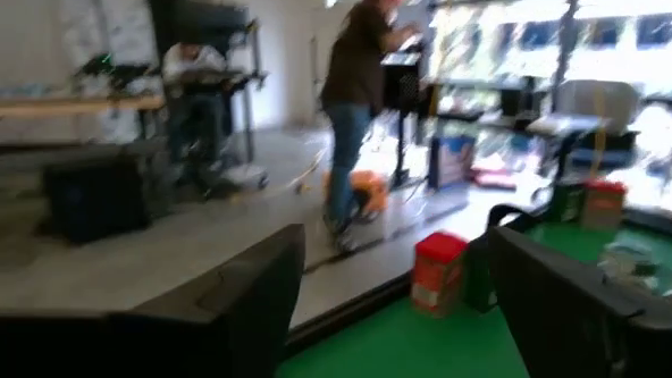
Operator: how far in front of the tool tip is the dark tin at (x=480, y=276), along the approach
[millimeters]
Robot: 265 millimeters
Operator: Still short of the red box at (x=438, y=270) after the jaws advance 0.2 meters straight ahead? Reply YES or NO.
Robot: YES
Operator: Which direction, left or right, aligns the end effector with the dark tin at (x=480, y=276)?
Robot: right
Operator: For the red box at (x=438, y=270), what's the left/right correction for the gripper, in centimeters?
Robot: 7.2 centimeters to the right
